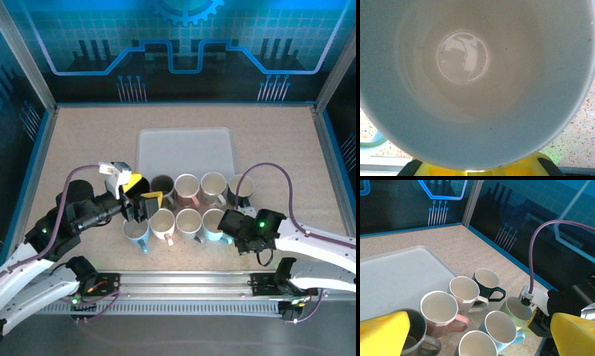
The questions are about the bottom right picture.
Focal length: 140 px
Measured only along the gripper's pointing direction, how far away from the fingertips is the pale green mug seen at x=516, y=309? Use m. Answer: 0.263 m
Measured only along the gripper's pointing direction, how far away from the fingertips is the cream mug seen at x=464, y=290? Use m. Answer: 0.276 m
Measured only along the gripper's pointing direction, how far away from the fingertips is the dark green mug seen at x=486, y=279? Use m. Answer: 0.339 m
